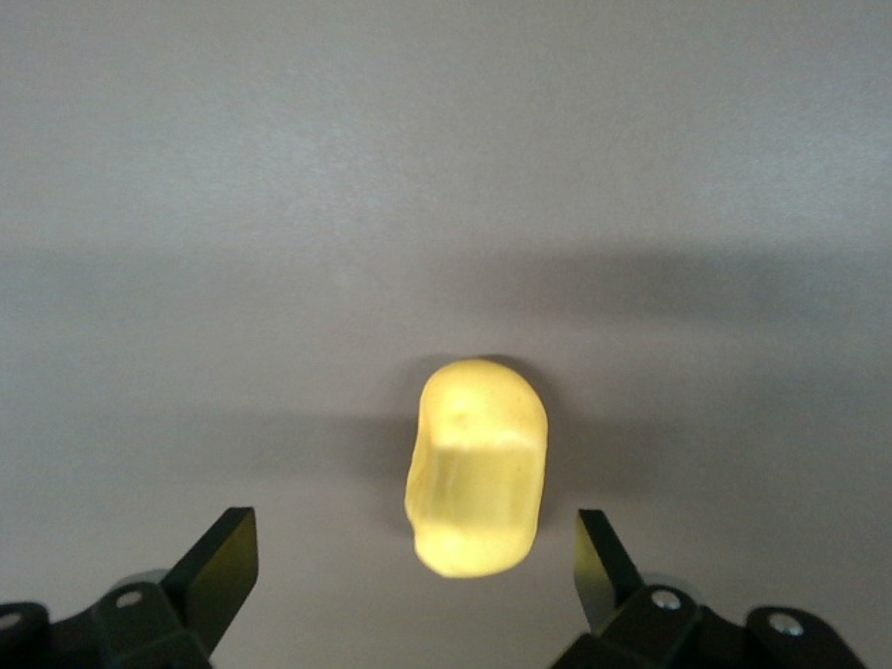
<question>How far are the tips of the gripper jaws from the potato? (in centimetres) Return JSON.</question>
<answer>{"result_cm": 5.7}</answer>
